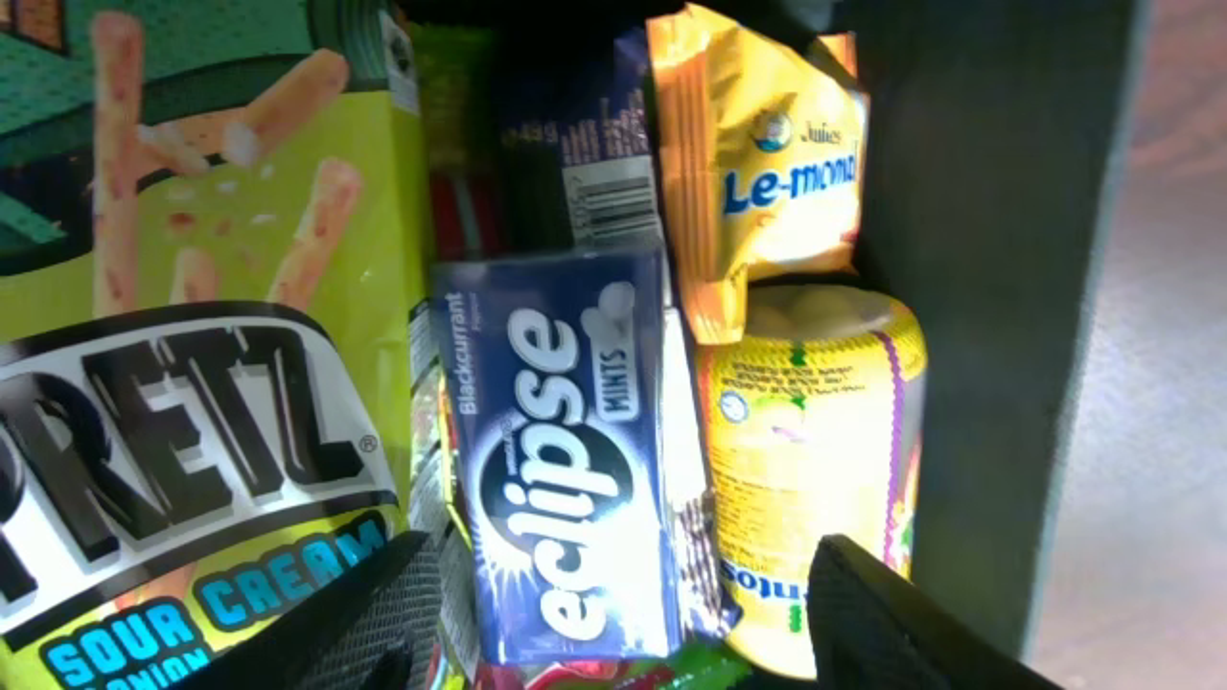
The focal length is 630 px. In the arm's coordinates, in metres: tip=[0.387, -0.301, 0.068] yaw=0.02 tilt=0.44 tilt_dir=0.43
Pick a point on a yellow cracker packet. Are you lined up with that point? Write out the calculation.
Yellow cracker packet: pixel (763, 114)
Spot straight below the gripper: (587, 529)
Gap right in the picture ≈ 0.043 m
Gap up in the picture ≈ 0.068 m
Picture right, in the arm's axes = (cos(yaw), sin(yaw)) = (cos(0.02), sin(0.02)) = (1.000, 0.020)
Picture up, in the arm's axes = (-sin(yaw), cos(yaw)) = (-0.020, 1.000)
Move = gap right × picture right + gap up × picture up = 0.043 × (1.000, 0.020) + 0.068 × (-0.020, 1.000) = (0.042, 0.069) m
Goal = tip + move = (0.387, -0.301) + (0.042, 0.069) = (0.429, -0.232) m
Length of the move = √(0.042² + 0.069²) = 0.081 m
Lined up (within 0.02 m)? 0.081 ≥ 0.02, so no
